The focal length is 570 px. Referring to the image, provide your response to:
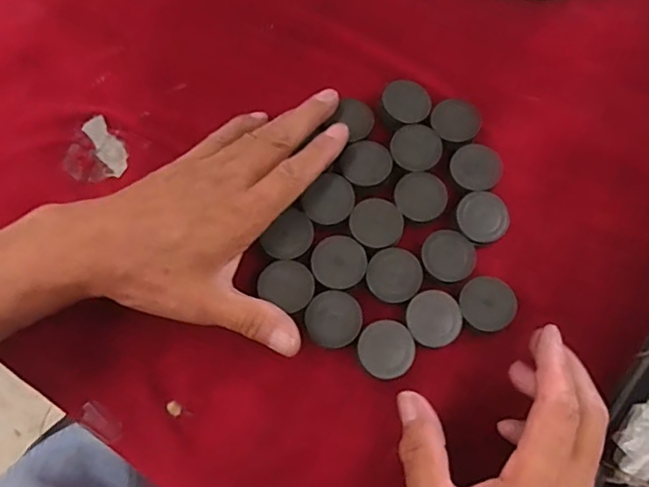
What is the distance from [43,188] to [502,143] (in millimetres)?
305

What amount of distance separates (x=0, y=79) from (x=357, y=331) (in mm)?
299

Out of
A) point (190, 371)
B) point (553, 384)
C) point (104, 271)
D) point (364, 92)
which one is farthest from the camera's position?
point (364, 92)

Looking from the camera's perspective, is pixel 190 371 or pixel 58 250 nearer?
pixel 58 250

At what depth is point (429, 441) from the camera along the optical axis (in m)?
0.28

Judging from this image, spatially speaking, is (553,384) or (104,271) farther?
(104,271)

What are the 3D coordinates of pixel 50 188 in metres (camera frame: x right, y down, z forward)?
(-0.180, -0.036, 0.373)

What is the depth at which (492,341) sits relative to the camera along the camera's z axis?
13.04 inches

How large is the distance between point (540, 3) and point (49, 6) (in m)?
0.36

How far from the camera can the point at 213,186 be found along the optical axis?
32.9 cm

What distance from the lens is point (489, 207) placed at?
34.9 centimetres

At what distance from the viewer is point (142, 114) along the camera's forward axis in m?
0.39

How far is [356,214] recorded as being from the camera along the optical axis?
352mm

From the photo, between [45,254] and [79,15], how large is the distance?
20.7 cm

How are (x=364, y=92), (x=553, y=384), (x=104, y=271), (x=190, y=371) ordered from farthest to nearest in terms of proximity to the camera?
1. (x=364, y=92)
2. (x=190, y=371)
3. (x=104, y=271)
4. (x=553, y=384)

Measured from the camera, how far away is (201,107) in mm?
389

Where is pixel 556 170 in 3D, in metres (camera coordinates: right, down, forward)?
(0.154, -0.048, 0.375)

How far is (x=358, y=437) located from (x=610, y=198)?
22.5 centimetres

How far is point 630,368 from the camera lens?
1.090 ft

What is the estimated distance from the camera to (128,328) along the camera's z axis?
0.34 m

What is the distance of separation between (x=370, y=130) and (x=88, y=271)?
0.19 meters

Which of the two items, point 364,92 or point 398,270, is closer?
point 398,270

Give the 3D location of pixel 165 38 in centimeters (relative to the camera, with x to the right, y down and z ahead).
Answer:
(-11.4, -14.6, 40.6)
